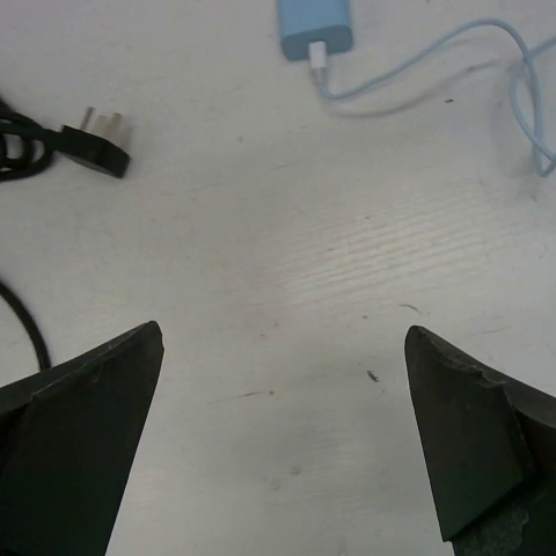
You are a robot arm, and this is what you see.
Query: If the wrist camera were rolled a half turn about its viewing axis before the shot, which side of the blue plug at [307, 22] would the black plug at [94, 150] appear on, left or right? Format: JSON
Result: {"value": "right"}
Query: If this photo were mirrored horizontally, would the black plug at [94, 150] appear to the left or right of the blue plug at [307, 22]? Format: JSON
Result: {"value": "right"}
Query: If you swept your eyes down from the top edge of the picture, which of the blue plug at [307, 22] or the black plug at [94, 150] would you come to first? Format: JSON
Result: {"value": "the blue plug"}
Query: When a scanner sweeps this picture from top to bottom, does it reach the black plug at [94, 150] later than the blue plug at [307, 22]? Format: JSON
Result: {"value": "yes"}
